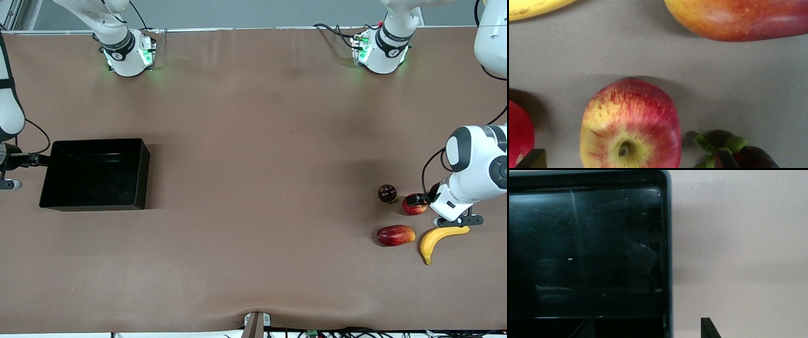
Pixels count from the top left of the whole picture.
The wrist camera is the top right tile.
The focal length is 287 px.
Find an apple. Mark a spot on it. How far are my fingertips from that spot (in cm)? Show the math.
Where the fingertips would meet: pixel (630, 165), depth ≈ 16.4 cm
Apple: pixel (630, 136), depth ≈ 17.3 cm
Forward = object depth - fingertip depth = 17.3 - 16.4 = 0.9 cm
Right of the fingertips ≈ -0.1 cm
Down from the fingertips ≈ -1.5 cm
Straight-line distance = √(forward² + right² + down²) = √(0.9² + (-0.1)² + (-1.5)²) = 1.8 cm
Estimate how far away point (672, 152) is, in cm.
17.7
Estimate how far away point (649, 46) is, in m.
0.225
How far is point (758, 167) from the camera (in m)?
0.198
